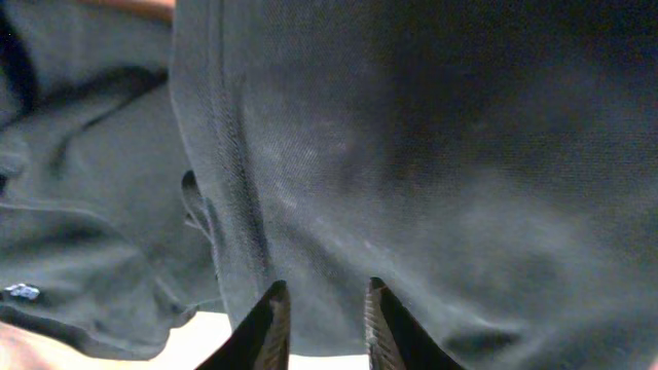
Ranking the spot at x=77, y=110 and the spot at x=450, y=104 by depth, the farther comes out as the spot at x=77, y=110.
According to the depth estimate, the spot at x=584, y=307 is 0.147 m from the camera.
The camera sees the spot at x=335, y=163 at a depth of 0.140 m.
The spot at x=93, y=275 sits 0.207 m from the camera.
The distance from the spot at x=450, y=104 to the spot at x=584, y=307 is 0.111 m.
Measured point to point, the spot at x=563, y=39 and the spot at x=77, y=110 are 0.205 m apart.
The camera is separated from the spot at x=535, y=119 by 0.122 m.
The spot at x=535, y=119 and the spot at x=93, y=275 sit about 0.252 m from each other.
